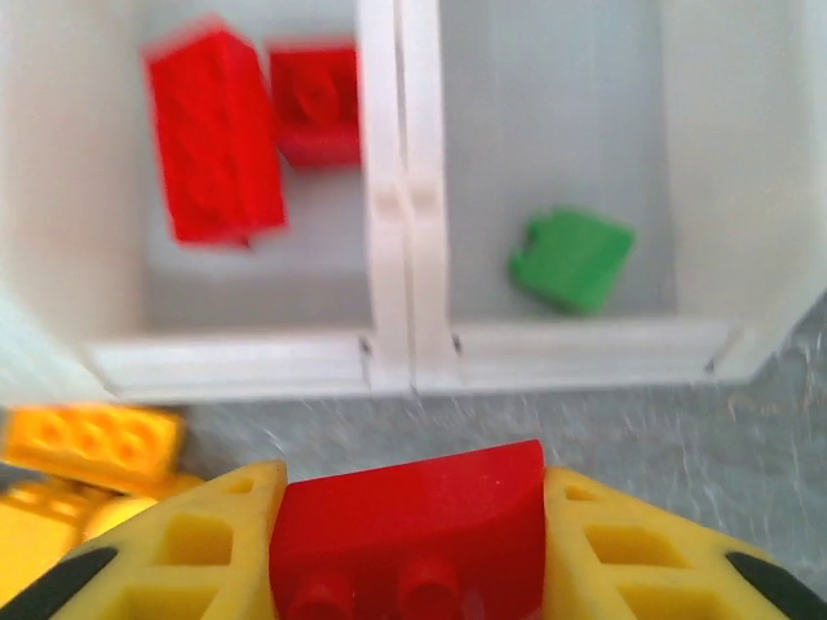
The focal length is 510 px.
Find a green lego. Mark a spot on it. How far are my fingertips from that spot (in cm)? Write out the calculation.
Where the fingertips would meet: pixel (420, 495), depth: about 9.3 cm
Green lego: pixel (570, 264), depth: about 18.0 cm
Ahead = object depth - fingertip depth = 18.0 - 9.3 = 8.7 cm
Right of the fingertips: about 5.4 cm
Down from the fingertips: about -5.0 cm
Distance = sqrt(ahead^2 + right^2 + down^2) = sqrt(8.7^2 + 5.4^2 + (-5.0)^2) = 11.4 cm
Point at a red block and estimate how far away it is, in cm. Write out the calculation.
Location: (437, 539)
Edge pixels: (274, 530), (544, 530)
Apparent size = 544 - 274 = 270 px
Real size: about 3.8 cm
Distance from the camera = focal length * real size / apparent size = 510 * 3.8 / 270 = 7.2 cm
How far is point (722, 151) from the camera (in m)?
0.171
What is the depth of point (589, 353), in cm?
17.1
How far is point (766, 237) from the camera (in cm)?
15.1
